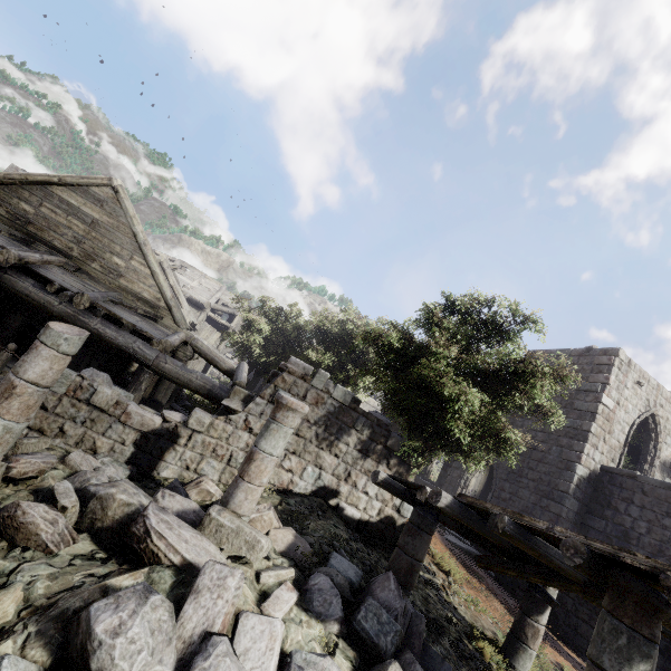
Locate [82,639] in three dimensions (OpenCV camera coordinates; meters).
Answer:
(-2.22, 2.66, 3.06)

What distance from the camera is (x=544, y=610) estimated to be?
7.70 meters

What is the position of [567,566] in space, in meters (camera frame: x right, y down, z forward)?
(3.32, 3.32, 5.18)

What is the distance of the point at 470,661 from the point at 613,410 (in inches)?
456

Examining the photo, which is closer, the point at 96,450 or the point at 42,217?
the point at 96,450

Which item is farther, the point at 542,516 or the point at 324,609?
the point at 542,516

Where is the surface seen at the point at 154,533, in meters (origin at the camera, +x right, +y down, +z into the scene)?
(-2.27, 2.49, 4.42)

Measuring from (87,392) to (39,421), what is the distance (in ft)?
3.11

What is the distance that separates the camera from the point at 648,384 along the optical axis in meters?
15.1

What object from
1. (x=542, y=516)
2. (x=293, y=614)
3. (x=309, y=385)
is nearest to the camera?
(x=293, y=614)

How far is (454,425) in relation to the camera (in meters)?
8.38

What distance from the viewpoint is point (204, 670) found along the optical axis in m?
3.11

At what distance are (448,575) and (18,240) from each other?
1600cm

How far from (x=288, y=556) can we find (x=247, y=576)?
1437 mm

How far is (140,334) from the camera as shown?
447 inches

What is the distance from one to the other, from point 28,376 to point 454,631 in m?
9.33

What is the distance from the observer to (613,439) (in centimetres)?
1421

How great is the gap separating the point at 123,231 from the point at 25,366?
334 inches

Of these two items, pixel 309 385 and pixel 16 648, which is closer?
pixel 16 648

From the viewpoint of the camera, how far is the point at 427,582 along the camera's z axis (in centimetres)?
898

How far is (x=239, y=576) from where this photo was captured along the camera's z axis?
409 centimetres

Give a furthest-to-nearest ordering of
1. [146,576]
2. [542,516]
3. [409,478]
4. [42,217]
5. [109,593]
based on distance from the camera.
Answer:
[542,516], [42,217], [409,478], [146,576], [109,593]

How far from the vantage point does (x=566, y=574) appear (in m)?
5.23
